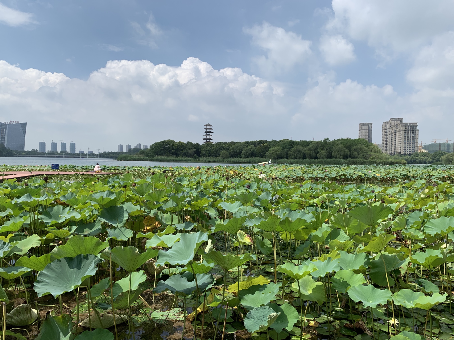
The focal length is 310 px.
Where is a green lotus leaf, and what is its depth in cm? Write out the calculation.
Location: (65, 275)
Edge pixels: (34, 289), (100, 259)
Span in pixels = √((100 − 34)² + (289 − 259)²) = 72 px
True span ≈ 50.0 cm
Depth = focal length × true span / span in pixels = 310 × 50.0 / 72 = 215.3 cm
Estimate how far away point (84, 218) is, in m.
2.35
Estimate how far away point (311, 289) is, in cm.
223.0
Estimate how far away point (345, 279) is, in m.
2.22
